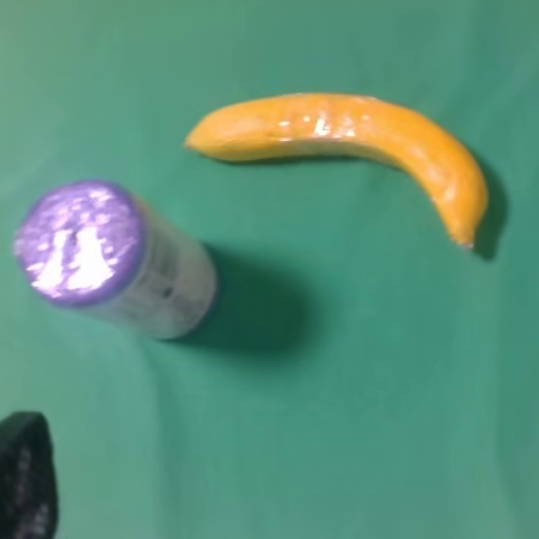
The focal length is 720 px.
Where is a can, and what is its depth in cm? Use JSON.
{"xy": [95, 251], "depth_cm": 32.8}
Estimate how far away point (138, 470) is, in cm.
41.5
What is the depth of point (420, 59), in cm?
44.2
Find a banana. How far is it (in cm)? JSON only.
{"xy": [305, 123], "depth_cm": 41.1}
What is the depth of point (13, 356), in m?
0.455
